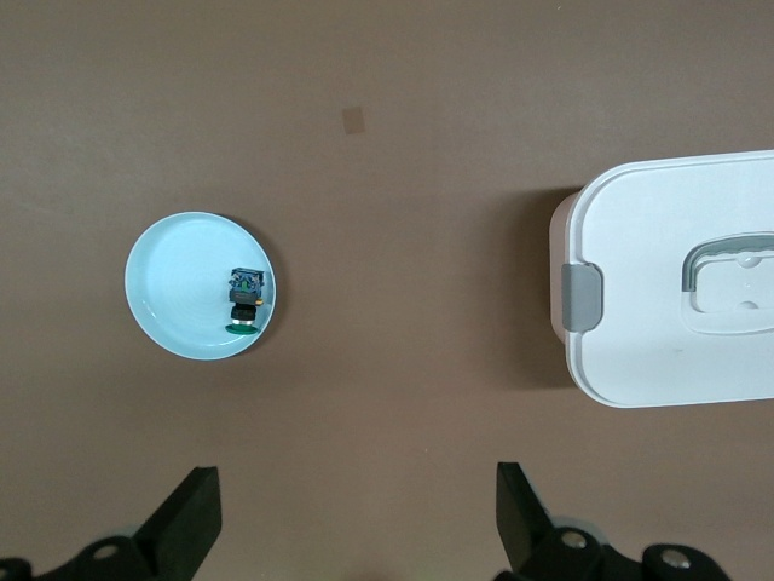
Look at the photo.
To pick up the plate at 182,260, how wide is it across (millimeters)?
186
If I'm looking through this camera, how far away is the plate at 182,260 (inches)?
22.9
